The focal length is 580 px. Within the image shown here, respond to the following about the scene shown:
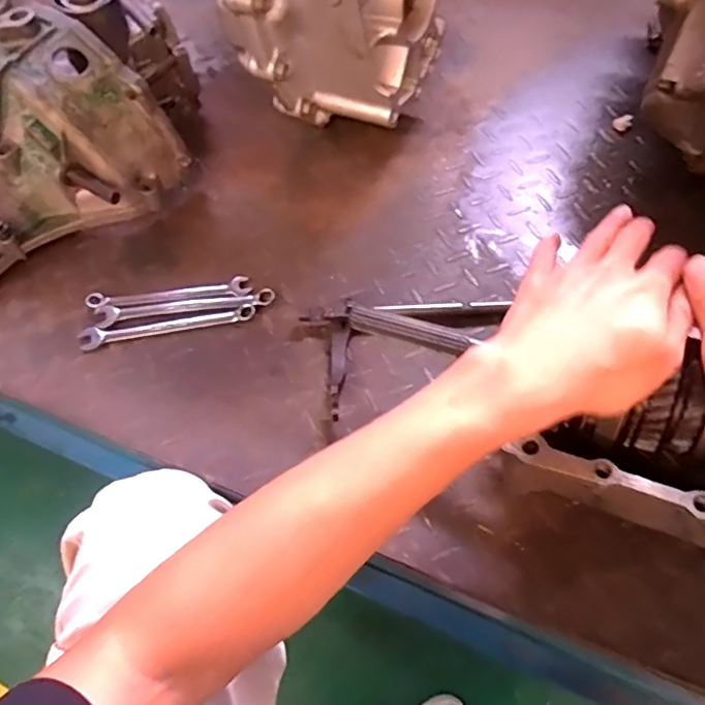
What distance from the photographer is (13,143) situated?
55.3cm

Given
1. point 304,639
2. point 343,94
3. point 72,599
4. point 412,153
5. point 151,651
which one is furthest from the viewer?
point 304,639

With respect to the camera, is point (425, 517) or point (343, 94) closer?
point (425, 517)

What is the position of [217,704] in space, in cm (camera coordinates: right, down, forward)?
(-9.5, 24.9, 40.9)

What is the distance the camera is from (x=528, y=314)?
33.1cm

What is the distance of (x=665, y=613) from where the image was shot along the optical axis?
1.313 ft

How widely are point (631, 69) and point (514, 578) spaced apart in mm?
598

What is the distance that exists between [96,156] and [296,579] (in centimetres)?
45.6

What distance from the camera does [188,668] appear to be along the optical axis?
11.32 inches

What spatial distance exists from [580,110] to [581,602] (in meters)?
0.524

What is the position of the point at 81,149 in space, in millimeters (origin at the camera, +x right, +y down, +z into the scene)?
(-257, -193, 549)

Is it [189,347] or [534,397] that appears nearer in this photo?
[534,397]

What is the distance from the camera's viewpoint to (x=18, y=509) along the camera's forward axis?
138.4 centimetres

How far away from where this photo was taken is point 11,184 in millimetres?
572

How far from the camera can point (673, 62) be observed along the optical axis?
48.7cm

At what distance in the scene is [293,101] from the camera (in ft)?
1.915

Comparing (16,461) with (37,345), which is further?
(16,461)

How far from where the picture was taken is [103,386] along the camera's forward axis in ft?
1.707

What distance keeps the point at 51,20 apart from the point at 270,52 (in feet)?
0.741

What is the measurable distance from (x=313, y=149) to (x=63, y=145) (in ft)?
0.836

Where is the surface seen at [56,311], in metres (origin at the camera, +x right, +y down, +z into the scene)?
(-0.286, -0.039, 0.560)

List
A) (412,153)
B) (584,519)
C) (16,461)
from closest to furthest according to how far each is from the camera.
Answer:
(584,519) < (412,153) < (16,461)

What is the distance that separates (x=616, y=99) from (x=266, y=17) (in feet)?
1.361
